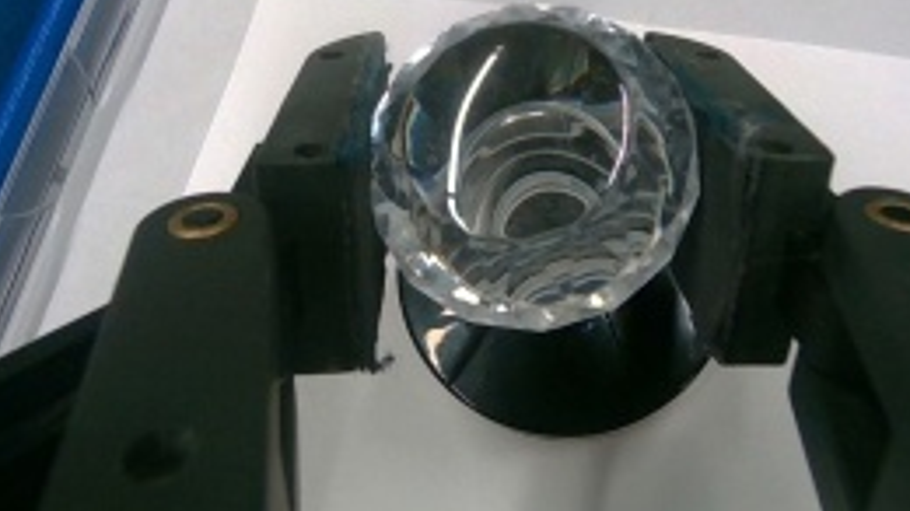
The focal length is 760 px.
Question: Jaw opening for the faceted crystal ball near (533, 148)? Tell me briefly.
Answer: The faceted crystal ball near (533, 148) has a width of 3.6 centimetres.

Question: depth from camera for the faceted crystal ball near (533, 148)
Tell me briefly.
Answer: The distance from the camera to the faceted crystal ball near (533, 148) is 8.7 centimetres.

